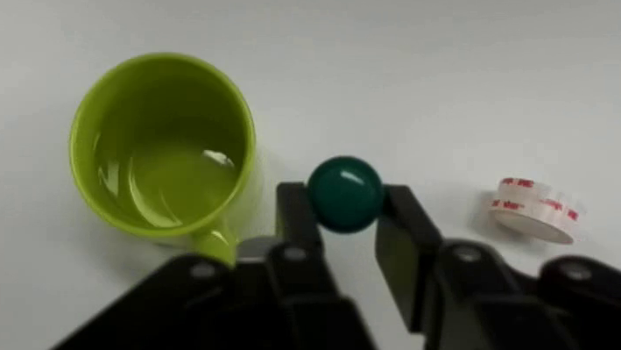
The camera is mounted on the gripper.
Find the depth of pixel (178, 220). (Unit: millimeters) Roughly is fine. about 359 millimeters
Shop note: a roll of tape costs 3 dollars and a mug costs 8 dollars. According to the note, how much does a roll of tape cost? A roll of tape costs 3 dollars.
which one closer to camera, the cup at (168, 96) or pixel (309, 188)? pixel (309, 188)
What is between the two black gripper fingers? A dark green, shiny round object is between the gripper fingers.
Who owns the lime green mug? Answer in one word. Unknown
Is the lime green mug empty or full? The lime green mug looks empty.
